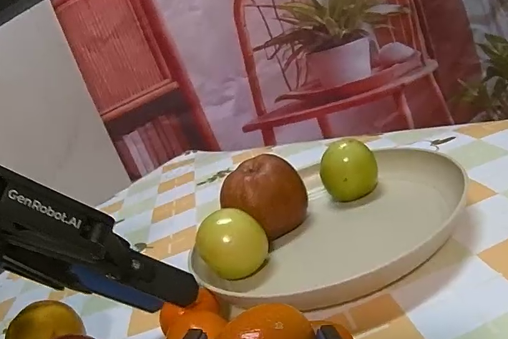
Q1. Someone meant to say 'the right one' of the brown apple near 263,185 and the yellow fruit near 45,320, as the camera sees them, but said 'the left one' by mistake. Which did they intend, the yellow fruit near 45,320 or the brown apple near 263,185?
A1. The brown apple

Q2. Is it false that the plate near 350,250 sits right of the photo's centre?
A2. No

Q3. To switch this shot from landscape to portrait, suppose you rotate it a quarter turn to the right, clockwise. Would the yellow fruit near 45,320 then sit below or above the brown apple near 263,185?
A3. Above

Q4. To drag the plate near 350,250 toward the centre of the photo, which way should it be pulled, left or right?
A4. Left

